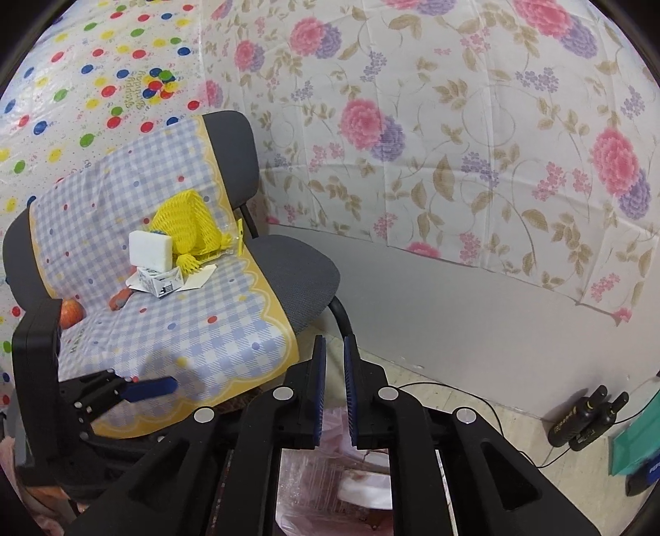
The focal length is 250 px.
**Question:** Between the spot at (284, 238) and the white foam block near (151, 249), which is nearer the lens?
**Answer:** white foam block near (151, 249)

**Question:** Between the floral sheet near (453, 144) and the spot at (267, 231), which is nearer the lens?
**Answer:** floral sheet near (453, 144)

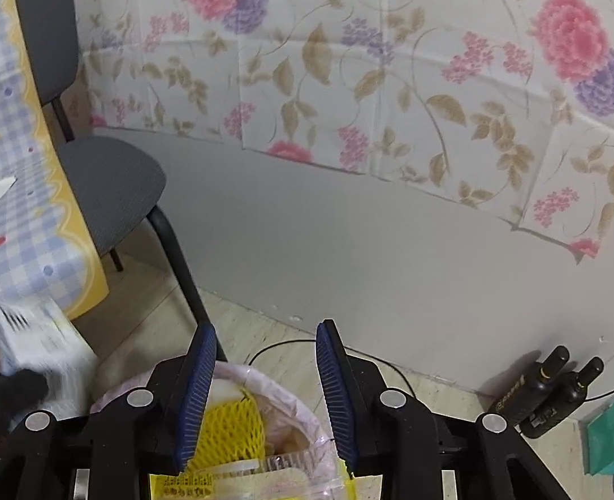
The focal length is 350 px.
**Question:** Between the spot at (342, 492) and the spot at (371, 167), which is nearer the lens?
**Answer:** spot at (342, 492)

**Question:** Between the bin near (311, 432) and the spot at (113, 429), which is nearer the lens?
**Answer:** spot at (113, 429)

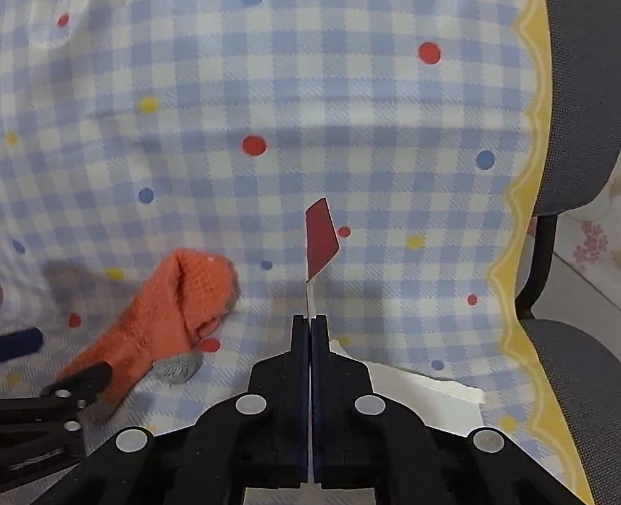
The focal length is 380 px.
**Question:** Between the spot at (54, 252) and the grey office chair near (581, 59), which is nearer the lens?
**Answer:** grey office chair near (581, 59)

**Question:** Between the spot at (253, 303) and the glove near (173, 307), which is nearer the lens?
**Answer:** glove near (173, 307)

